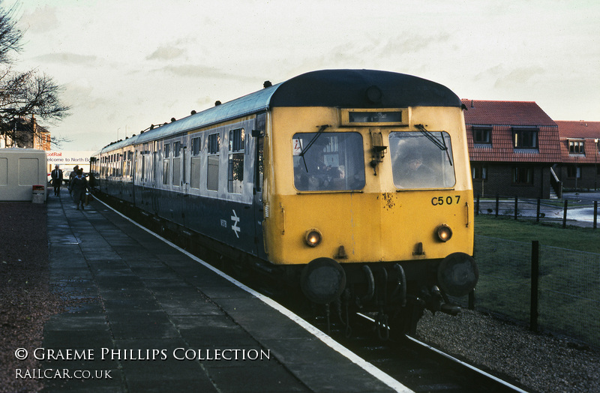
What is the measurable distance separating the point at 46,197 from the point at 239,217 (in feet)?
91.4

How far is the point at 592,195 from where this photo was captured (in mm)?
49469

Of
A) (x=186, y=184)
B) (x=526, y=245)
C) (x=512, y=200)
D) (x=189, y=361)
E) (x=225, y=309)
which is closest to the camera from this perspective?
(x=189, y=361)

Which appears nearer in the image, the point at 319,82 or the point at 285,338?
the point at 285,338

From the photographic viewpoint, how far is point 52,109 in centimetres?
4262

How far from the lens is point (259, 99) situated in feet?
27.8

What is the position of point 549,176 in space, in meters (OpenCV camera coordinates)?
(17.58, -1.40, 46.69)

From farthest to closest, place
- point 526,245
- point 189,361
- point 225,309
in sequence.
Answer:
point 526,245, point 225,309, point 189,361

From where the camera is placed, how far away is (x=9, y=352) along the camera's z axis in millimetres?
5586

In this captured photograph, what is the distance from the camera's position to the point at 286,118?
7.88 metres

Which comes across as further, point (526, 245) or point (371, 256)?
point (526, 245)

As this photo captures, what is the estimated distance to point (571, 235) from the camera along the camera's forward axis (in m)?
18.4

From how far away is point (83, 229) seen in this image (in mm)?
19078

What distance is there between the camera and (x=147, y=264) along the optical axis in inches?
462

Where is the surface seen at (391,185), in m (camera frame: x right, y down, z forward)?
(1.09, -0.13, 7.96)

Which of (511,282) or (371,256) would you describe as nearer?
(371,256)

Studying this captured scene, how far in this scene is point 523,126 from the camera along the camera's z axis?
4675 centimetres

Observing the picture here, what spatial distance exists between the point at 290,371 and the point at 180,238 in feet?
35.1

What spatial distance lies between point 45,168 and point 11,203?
7.87 feet

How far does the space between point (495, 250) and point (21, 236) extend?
455 inches

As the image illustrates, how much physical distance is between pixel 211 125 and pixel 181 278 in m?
2.67

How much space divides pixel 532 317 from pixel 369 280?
349 cm

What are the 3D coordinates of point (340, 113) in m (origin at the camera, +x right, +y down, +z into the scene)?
(0.48, -1.00, 7.96)
